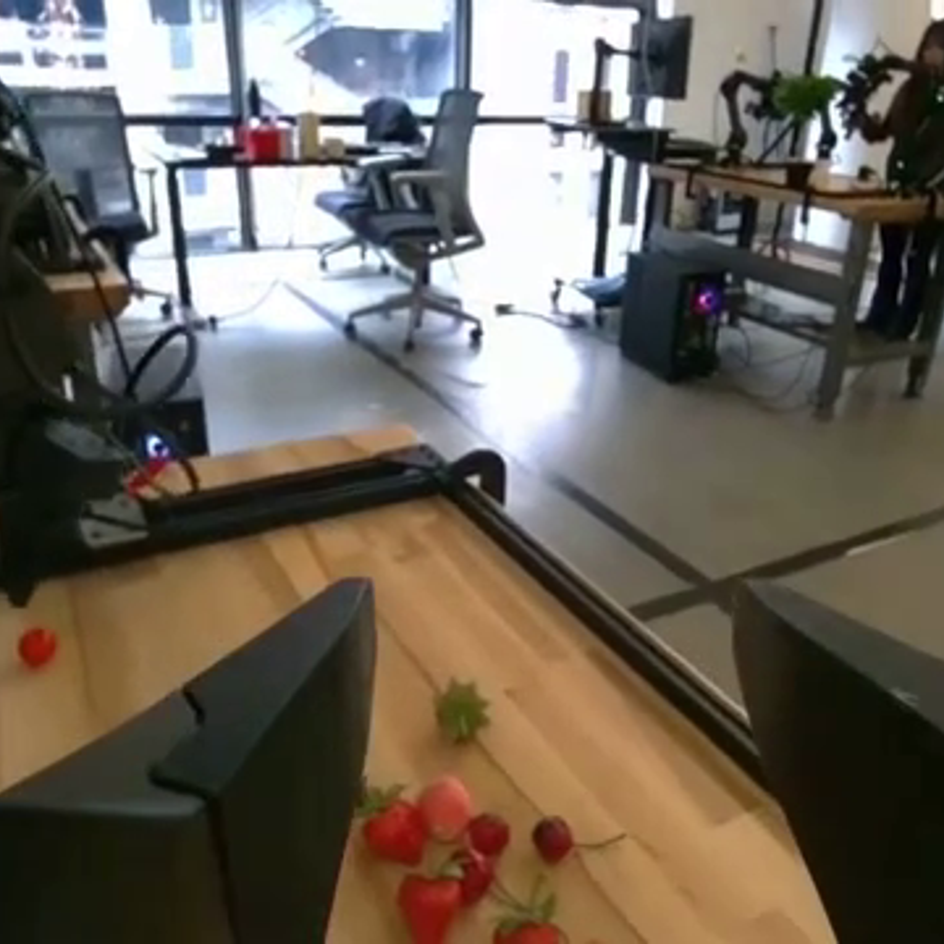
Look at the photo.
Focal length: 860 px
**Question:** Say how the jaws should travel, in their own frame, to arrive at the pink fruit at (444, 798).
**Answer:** 4.0 centimetres left, 28.3 centimetres down and 28.3 centimetres forward.

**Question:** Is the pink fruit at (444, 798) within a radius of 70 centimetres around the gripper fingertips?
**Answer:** Yes.

